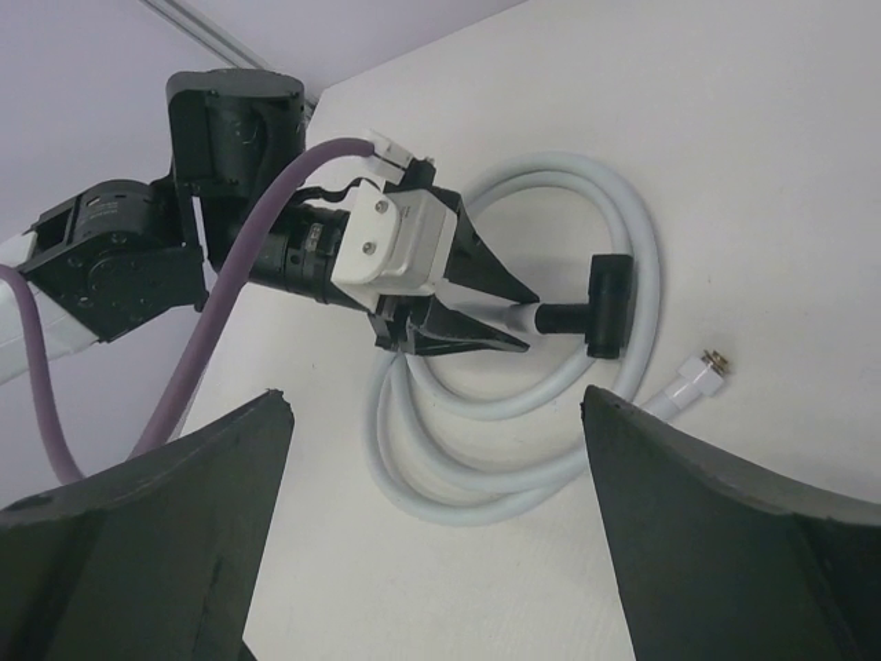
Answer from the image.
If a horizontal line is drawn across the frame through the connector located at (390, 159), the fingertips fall below it.
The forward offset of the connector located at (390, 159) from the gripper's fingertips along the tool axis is 4.9 in.
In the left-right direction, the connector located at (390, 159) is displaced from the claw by 0.8 in left.
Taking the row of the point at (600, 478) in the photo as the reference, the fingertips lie above it.
